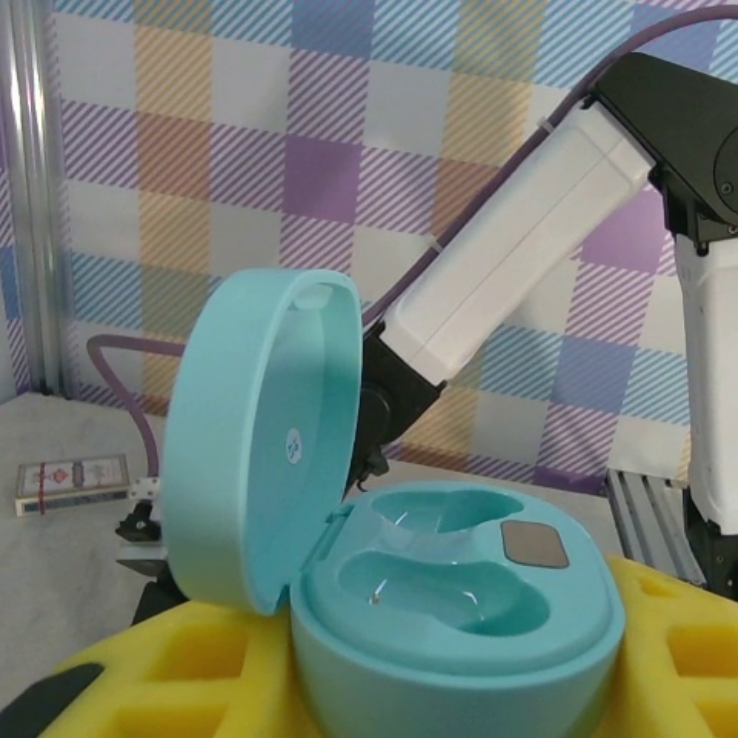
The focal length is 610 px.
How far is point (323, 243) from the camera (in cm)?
71.6
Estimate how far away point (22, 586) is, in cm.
44.5
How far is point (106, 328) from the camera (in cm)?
77.7
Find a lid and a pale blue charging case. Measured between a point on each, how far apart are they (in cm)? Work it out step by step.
Lid: pixel (251, 538), depth: about 6.1 cm
Pale blue charging case: pixel (455, 608), depth: about 7.1 cm
Offset in the image plane: about 2.4 cm
Depth offset = 7.1 - 6.1 = 1.0 cm
Straight-line distance = sqrt(offset in the image plane^2 + depth offset^2) = sqrt(2.4^2 + 1.0^2) = 2.6 cm
